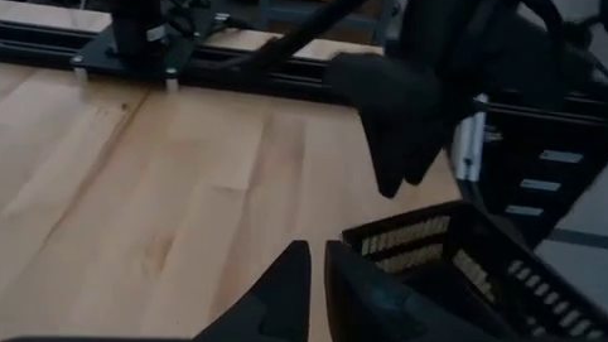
Q1. Guess how far the spot at x=211, y=165 is from the lens. Reply in plain English.
A1. Approximately 381mm.

Q2. Of the spot at x=564, y=240 and the spot at x=231, y=62, which sits deeper in the scene? Reply in plain English.
A2. That would be the spot at x=564, y=240.

Q3. Where along the depth axis is the spot at x=327, y=95, counting from the camera? Reply in plain English.
A3. Its depth is about 488mm.

Q4. What depth would a depth sensor at the camera report for the spot at x=309, y=147? Reply in plain English.
A4. 422mm or so.

